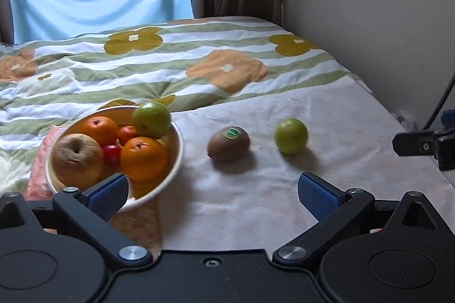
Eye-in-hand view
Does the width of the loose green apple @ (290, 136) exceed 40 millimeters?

yes

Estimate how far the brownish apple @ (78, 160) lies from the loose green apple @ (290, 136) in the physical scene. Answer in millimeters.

~283 millimeters

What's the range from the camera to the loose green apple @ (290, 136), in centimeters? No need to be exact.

~37 centimeters

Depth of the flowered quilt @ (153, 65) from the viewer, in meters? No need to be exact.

~0.97 meters

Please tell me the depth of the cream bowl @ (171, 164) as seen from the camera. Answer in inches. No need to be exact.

~14 inches

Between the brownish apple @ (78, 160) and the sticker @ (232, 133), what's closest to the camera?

the brownish apple

